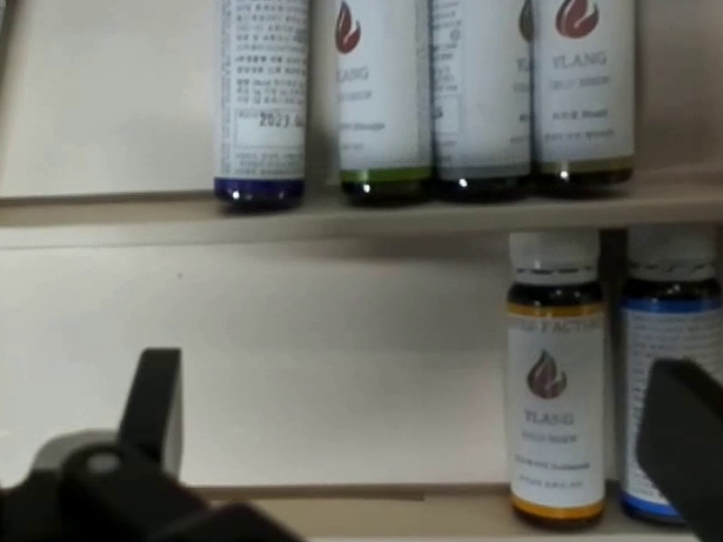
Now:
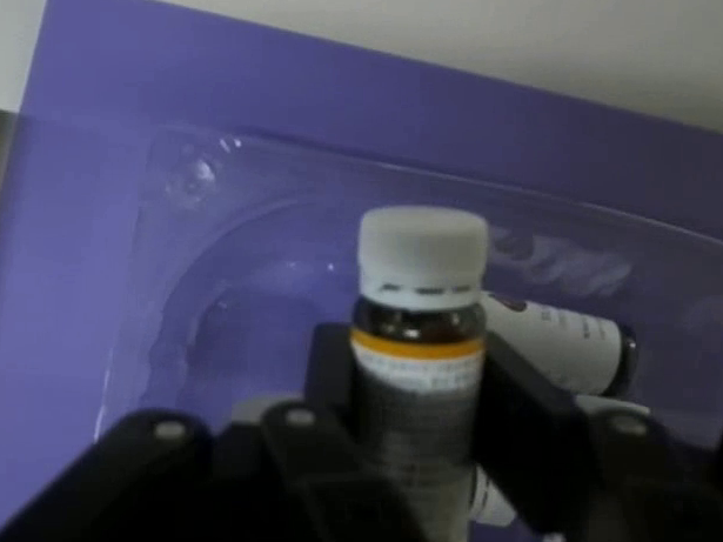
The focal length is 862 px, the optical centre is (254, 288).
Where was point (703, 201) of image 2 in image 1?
out of view
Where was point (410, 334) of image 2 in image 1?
out of view
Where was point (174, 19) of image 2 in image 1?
out of view
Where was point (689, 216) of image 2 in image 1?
out of view
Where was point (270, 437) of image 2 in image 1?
on the gripper
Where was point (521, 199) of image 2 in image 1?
out of view
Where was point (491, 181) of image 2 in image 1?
out of view
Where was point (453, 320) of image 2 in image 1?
out of view
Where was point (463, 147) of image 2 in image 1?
out of view
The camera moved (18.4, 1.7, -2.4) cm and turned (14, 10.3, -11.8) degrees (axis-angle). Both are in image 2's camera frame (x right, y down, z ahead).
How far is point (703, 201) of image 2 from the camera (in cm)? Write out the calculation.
Match in image 1: out of view, so can't triangulate
Depth by eye ≈ 28.8 cm
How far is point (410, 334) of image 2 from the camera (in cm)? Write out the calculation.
Match in image 1: out of view, so can't triangulate
Depth by eye ≈ 15.2 cm
